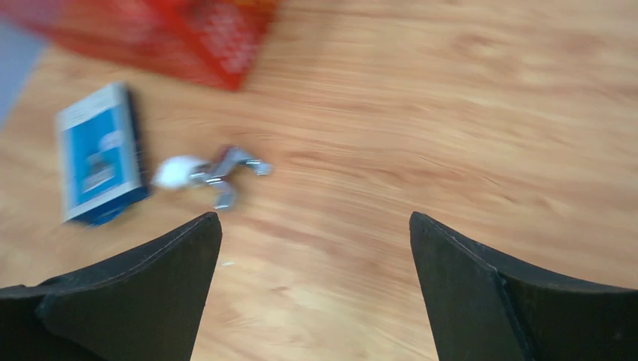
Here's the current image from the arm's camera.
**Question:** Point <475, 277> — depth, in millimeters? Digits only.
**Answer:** 84

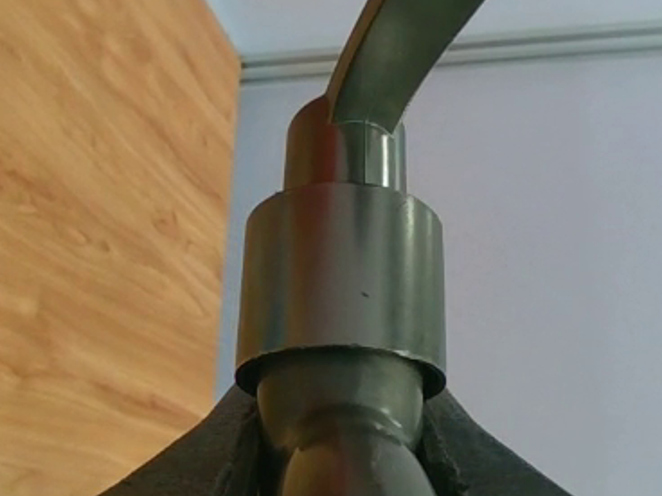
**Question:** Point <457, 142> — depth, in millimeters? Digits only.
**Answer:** 949

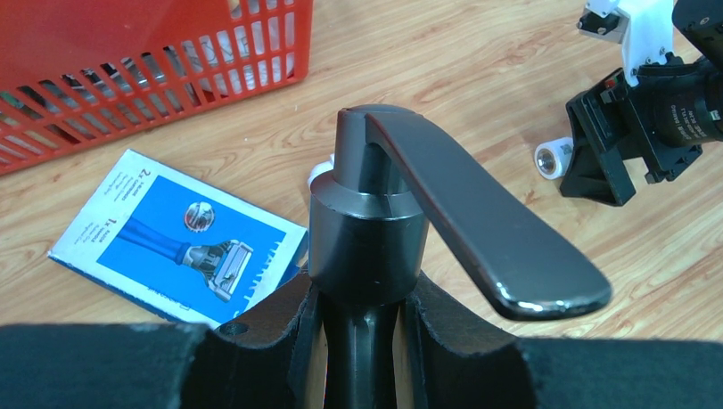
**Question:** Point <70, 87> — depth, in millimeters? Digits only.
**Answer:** 307

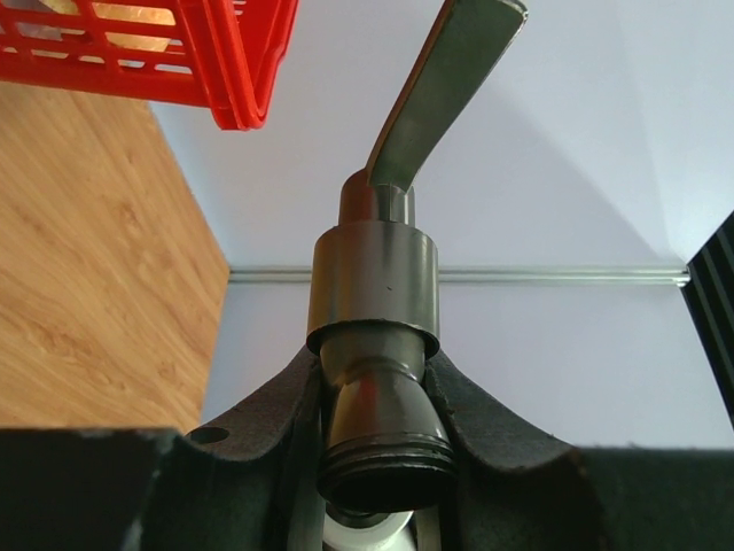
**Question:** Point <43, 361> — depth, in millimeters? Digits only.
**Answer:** 459

